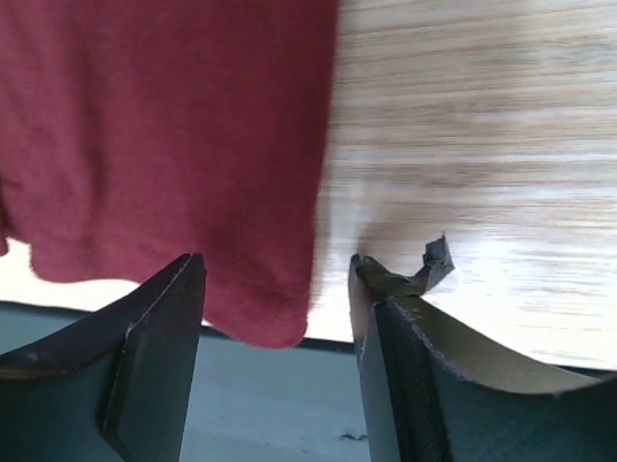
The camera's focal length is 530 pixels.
<question>how far in front of the tool tip is the maroon cloth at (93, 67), along the approach</question>
<answer>The maroon cloth: 32 mm.</answer>
<question>If you want to line up with the maroon cloth, is it a left or a right move?</question>
<answer>Left!</answer>
